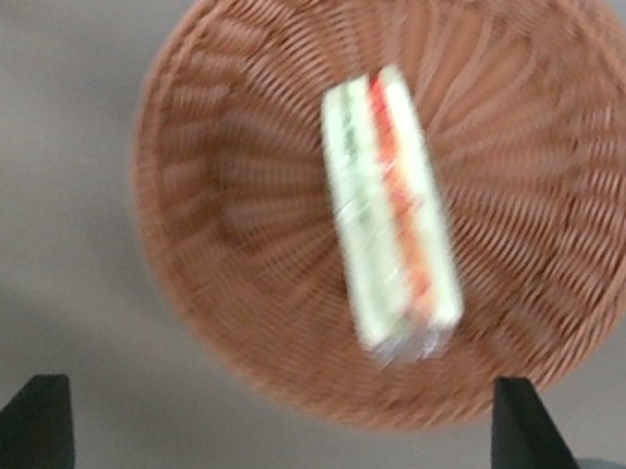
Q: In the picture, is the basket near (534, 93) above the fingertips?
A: yes
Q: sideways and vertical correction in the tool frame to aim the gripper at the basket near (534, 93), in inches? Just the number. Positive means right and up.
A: [5.0, 1.8]
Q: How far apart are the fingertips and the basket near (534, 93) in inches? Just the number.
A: 11.8
